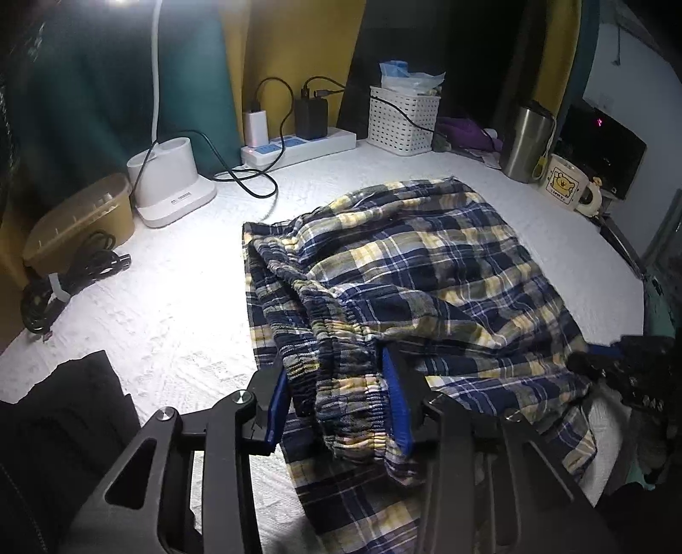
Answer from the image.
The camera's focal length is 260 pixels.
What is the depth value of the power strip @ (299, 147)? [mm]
Roughly 339 mm.

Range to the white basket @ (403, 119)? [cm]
I'd estimate 34.4 cm.

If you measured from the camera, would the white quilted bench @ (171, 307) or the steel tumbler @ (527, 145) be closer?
I'd say the white quilted bench.

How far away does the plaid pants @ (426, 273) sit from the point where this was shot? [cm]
14.8 cm, roughly.

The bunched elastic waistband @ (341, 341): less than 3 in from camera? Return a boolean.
False

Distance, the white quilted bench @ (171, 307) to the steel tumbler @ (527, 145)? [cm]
Around 55.6 cm.

